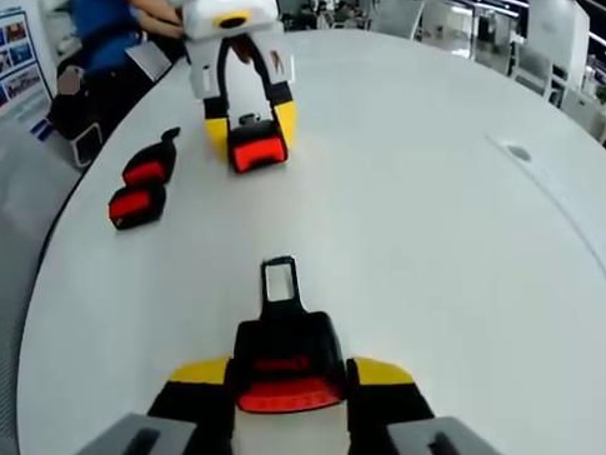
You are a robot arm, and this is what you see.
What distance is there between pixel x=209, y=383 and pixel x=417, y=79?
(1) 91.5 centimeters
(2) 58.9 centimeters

(2) 58.9 centimeters

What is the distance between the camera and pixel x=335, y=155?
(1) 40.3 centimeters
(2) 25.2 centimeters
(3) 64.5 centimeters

(2) 25.2 centimeters

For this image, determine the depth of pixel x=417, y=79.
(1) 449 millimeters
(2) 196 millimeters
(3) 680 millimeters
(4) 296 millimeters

(1) 449 millimeters

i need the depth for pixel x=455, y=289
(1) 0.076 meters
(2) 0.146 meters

(2) 0.146 meters

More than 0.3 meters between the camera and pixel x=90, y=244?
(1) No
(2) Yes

(1) No

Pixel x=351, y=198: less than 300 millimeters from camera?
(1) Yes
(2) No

(1) Yes

